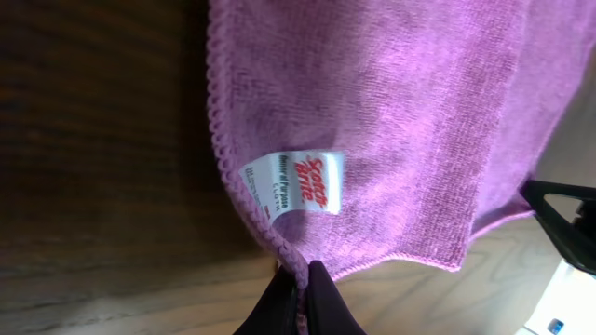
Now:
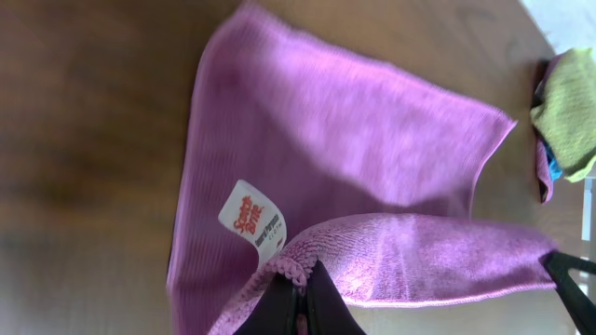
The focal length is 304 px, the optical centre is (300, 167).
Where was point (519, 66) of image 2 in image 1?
out of view
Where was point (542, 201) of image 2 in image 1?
out of view
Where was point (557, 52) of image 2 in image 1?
out of view
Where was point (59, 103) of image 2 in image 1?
out of view
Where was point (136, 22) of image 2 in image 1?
out of view
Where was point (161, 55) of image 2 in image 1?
out of view
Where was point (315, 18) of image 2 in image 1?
out of view
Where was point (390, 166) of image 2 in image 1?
out of view
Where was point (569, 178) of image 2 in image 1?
out of view
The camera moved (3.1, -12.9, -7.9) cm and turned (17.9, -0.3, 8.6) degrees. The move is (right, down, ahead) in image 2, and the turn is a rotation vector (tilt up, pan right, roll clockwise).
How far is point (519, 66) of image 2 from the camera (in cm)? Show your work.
Match in image 1: out of view, so can't triangulate
Estimated depth ≈ 43.6 cm
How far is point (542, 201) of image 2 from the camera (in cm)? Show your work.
Match in image 1: out of view, so can't triangulate
Estimated depth ≈ 50.9 cm
